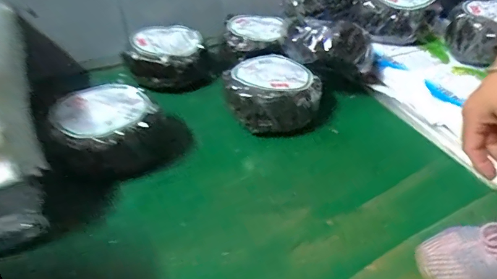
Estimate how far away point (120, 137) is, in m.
0.635
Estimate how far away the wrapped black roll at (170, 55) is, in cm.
91.0
